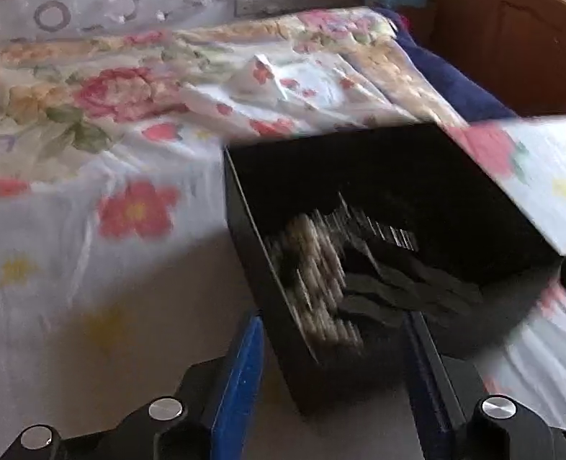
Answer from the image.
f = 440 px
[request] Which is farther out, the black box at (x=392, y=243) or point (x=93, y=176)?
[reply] Point (x=93, y=176), I'd say.
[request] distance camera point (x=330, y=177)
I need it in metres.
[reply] Its depth is about 0.244 m.
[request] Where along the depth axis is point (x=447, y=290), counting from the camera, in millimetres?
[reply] That's 206 mm.
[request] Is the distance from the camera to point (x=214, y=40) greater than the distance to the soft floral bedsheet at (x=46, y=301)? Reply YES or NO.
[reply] YES
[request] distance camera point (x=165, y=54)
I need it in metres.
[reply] Roughly 1.054 m.
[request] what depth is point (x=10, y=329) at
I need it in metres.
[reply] 0.196 m or so.
